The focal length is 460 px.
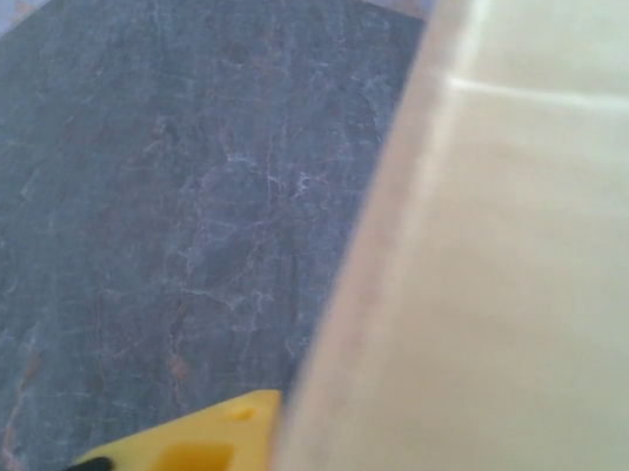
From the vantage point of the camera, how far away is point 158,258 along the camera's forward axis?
379 mm

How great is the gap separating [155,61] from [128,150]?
138 millimetres

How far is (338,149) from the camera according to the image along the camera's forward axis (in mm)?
482

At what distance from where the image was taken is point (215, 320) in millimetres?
358

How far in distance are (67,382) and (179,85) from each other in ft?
1.061

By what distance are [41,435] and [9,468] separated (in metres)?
0.024

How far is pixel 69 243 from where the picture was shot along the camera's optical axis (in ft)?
1.225

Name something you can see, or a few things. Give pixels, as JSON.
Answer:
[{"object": "blurred card", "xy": [522, 250]}]

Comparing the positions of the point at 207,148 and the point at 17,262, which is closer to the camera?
the point at 17,262

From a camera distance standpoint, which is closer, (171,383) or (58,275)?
(171,383)

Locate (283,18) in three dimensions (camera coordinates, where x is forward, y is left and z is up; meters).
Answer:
(0.598, 0.040, 0.282)

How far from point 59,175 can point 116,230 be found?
8.2cm

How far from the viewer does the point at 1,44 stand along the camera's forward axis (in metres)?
0.491

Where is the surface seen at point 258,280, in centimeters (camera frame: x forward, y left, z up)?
(38.3, 4.7, -3.7)

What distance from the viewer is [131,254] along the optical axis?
37.7cm

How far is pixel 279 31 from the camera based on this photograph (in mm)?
582

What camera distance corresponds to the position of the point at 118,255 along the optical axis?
14.76 inches

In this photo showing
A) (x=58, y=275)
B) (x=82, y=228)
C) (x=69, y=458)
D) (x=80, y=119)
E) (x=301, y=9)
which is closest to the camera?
(x=69, y=458)
